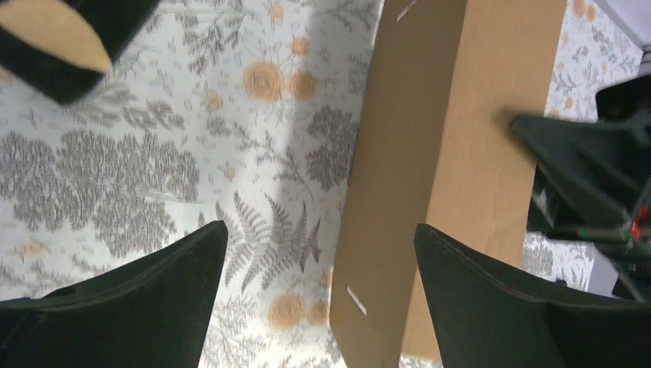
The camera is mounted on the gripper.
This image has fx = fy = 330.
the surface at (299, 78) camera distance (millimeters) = 337
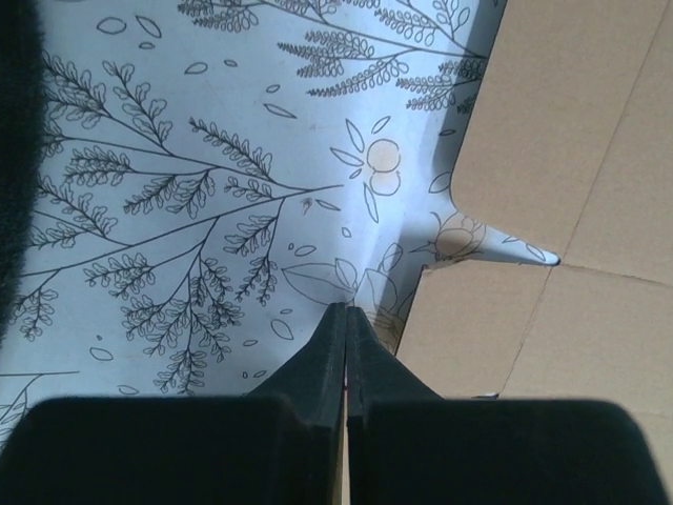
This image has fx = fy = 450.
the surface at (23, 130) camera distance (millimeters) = 116
